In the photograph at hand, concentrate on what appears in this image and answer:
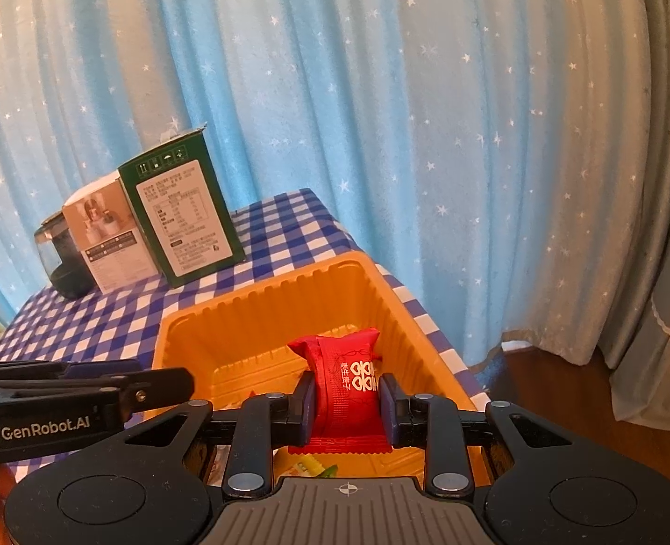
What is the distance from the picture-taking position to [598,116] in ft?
2.054

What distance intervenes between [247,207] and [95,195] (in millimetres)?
318

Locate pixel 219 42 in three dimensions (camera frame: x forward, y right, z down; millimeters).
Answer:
(600, -247, -493)

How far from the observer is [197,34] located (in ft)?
1.936

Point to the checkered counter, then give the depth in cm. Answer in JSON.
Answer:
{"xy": [92, 320], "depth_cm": 46.8}

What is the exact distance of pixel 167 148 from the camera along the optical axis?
0.395 m

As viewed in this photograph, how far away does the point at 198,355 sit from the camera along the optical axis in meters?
0.318

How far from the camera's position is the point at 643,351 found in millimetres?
729

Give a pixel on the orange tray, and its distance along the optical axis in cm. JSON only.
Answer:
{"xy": [274, 301], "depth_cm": 32.7}

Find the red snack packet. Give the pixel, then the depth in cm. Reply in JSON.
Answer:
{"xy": [349, 385], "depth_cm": 12.8}

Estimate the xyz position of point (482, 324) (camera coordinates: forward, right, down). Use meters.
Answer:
(0.957, 0.433, 0.149)

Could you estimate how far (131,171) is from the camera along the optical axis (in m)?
0.390

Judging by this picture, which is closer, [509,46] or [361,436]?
[361,436]

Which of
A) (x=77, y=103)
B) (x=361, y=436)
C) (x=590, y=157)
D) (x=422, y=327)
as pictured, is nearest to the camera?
(x=361, y=436)

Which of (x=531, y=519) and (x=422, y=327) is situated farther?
(x=422, y=327)

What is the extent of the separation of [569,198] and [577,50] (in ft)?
1.355

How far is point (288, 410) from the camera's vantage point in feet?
0.310

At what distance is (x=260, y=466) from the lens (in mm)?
59

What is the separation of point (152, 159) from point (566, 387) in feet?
4.262

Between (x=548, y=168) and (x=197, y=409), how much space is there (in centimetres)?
94.1
